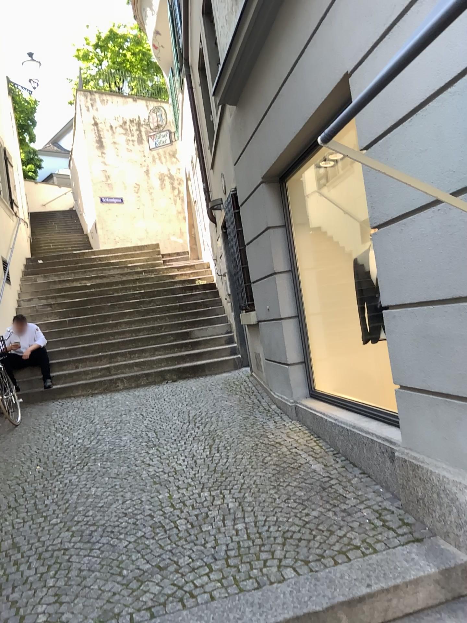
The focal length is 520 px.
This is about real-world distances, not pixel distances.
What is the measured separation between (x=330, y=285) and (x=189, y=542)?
2.65 metres

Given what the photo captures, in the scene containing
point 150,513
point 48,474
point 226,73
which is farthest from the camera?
point 226,73

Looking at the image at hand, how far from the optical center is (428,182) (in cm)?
211

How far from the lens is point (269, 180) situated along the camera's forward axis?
4375mm

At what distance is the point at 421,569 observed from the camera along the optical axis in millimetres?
2139

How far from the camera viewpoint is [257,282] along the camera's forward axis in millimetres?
4762

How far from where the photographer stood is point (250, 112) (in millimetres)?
4516

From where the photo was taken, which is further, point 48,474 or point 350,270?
point 350,270

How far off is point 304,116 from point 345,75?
24.6 inches

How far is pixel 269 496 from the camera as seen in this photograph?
3.03 metres

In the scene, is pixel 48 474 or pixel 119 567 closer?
pixel 119 567

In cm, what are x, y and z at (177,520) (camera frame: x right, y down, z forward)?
(-32, 117, 288)

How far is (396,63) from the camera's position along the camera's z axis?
1.02 meters

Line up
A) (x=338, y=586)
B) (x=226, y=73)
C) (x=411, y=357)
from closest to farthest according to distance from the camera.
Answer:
(x=338, y=586) → (x=411, y=357) → (x=226, y=73)

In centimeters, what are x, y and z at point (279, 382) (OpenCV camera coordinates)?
(43, 68, 491)

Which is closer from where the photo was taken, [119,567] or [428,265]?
[428,265]

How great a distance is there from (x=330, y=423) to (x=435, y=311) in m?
1.61

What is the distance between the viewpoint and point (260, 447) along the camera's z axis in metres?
3.90

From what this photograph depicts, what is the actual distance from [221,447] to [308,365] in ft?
3.48

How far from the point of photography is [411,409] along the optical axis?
2.50m

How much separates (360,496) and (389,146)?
185 centimetres

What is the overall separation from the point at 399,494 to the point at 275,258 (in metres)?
2.35

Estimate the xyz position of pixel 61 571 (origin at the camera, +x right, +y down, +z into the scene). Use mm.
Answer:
(-840, 1268, 2516)
